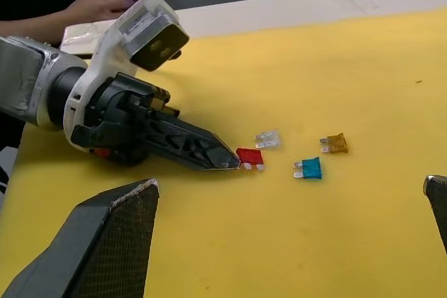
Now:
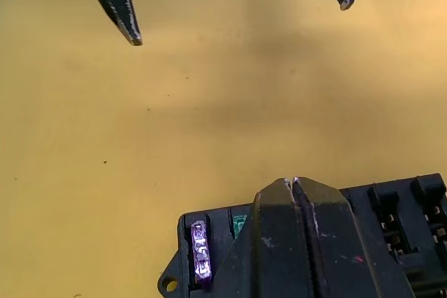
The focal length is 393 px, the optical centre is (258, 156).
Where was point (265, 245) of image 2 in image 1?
on the gripper
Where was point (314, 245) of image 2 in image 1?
on the gripper
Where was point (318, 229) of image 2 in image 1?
on the gripper
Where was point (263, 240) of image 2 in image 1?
on the gripper
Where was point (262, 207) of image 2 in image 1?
on the gripper
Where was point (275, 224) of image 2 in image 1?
on the gripper
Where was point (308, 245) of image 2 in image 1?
on the gripper
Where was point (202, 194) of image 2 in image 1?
out of view
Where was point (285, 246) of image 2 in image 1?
on the gripper
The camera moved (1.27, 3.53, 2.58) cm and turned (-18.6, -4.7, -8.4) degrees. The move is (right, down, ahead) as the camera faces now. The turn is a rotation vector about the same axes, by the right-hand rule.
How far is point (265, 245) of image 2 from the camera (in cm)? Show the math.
Match in image 1: it moves with the camera, so can't triangulate
Depth by eye ≈ 6.8 cm
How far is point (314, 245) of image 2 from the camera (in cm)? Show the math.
Match in image 1: it moves with the camera, so can't triangulate
Depth by eye ≈ 6.7 cm
